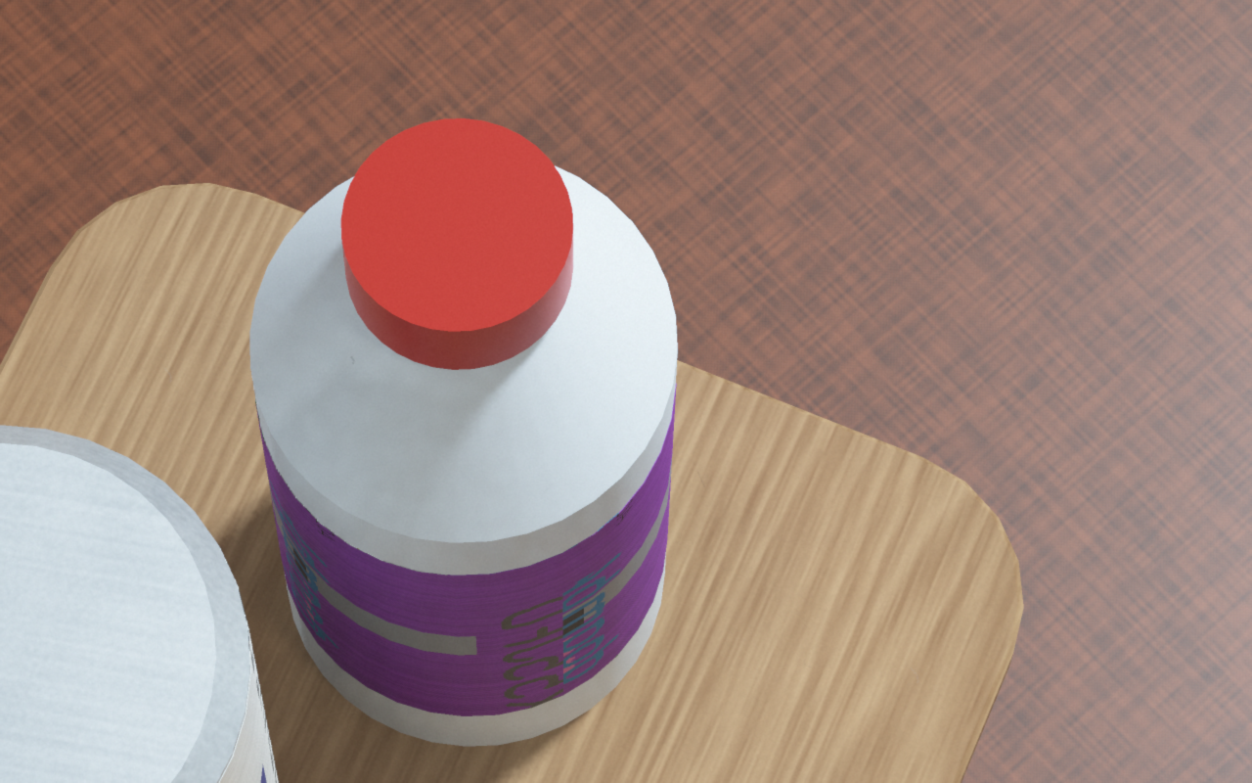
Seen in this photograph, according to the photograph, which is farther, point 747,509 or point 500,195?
point 747,509

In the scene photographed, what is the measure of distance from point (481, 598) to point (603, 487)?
30 mm

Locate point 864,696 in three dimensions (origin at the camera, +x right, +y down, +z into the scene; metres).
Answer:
(0.036, 0.047, 0.718)

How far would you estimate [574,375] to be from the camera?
62.3 cm

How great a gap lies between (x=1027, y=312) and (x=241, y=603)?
0.335 metres

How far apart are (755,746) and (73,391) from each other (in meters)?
0.121

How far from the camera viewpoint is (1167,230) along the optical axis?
912 millimetres

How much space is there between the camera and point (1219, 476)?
0.893m

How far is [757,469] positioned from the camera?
2.402 ft

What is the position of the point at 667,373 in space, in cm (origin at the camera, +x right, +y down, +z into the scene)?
(0.6, -0.2, 63.9)

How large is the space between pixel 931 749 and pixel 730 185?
222 millimetres

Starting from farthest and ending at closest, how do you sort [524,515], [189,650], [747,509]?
[747,509], [524,515], [189,650]

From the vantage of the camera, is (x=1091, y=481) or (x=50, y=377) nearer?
(x=50, y=377)

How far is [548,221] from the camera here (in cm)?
60.6

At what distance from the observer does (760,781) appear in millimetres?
713

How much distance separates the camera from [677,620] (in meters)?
0.723

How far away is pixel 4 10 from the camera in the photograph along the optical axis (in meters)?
0.927

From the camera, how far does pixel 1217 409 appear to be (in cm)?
89.8

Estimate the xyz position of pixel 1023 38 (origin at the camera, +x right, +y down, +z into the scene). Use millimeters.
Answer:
(78, -70, 927)

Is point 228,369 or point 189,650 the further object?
point 228,369

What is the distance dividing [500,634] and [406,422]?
5.7 cm

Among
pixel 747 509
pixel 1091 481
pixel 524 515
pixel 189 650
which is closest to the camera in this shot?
pixel 189 650

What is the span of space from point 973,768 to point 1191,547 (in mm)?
61
